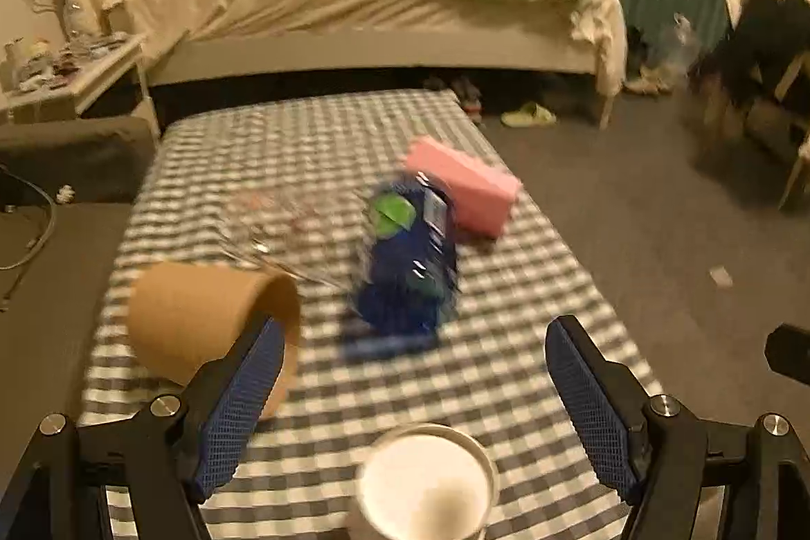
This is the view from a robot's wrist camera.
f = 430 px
> Scrolling through this picture from its upper end, which of the blue bottle at [409, 268] or the white cup at [426, 497] do you come across first?
the blue bottle
> From which side should air be blown at the brown paper cup at [201, 324] to move it toward the photo's middle, left or right?
left
> Trimming the image from the bottom edge upward, which of the white cup at [426, 497] or the blue bottle at [409, 268] stays visible longer?
the blue bottle
> Suppose the blue bottle at [409, 268] leans over sideways onto the brown paper cup at [201, 324]. Which side of the blue bottle at [409, 268] should be propped, right or left, camera's view?
left
> Were the two exactly the same model, which would appear bigger in this gripper's view, the white cup at [426, 497] or the blue bottle at [409, 268]?
the white cup
